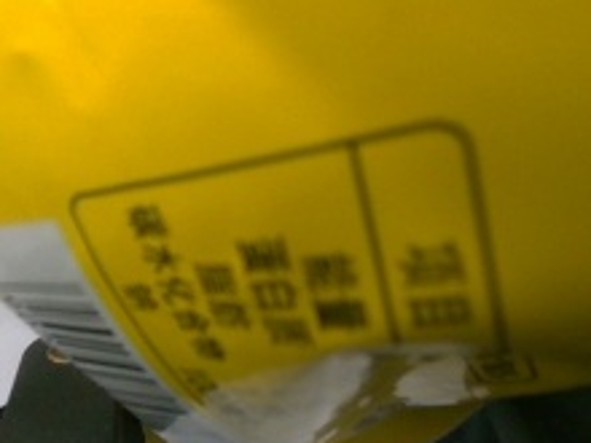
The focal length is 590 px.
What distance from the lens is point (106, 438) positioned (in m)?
0.061

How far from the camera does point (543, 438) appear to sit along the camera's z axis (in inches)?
2.56

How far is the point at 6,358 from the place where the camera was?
187 millimetres

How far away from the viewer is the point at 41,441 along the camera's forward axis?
0.059m

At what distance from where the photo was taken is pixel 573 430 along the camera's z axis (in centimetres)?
6.6

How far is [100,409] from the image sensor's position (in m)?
0.064
